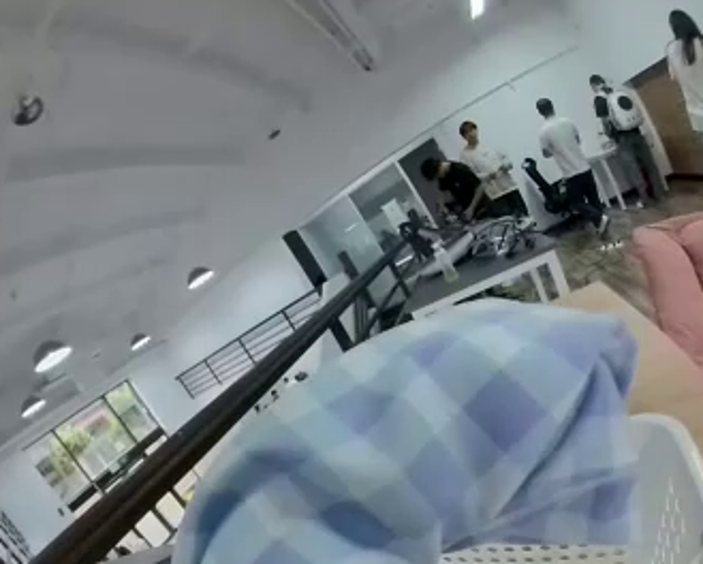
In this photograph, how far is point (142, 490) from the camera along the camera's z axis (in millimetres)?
398

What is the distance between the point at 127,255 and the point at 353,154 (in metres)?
3.938

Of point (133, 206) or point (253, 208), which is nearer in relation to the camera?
point (133, 206)

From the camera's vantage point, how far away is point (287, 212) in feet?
19.863

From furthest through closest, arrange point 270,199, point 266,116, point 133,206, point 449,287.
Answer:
point 270,199 → point 266,116 → point 133,206 → point 449,287

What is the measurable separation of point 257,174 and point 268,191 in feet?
1.171

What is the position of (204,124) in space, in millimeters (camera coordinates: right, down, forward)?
(-1704, -2093, 3859)

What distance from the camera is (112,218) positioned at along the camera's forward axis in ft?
11.759

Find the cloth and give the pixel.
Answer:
[417, 436]

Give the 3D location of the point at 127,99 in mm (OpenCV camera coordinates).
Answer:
(-1939, -1917, 2603)

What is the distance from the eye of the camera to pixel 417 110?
5.184m

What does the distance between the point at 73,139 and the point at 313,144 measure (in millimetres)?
3780

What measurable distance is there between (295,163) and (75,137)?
3683 millimetres

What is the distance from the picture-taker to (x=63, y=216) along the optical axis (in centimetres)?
281.2

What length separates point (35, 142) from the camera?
1.994 metres

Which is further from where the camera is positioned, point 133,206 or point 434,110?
point 434,110

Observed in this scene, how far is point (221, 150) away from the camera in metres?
4.587

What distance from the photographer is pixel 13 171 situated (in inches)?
76.65
